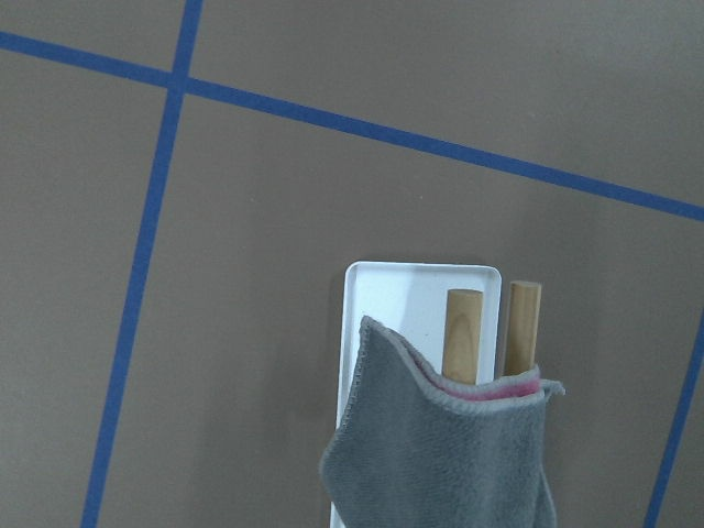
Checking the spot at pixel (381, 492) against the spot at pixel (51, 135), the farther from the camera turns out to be the spot at pixel (51, 135).
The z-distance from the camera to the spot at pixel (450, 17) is 0.331 meters.
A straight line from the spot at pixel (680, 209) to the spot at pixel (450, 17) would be 0.212 meters long.
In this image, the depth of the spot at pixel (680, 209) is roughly 0.364 meters.
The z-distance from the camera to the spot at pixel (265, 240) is 0.329 meters.
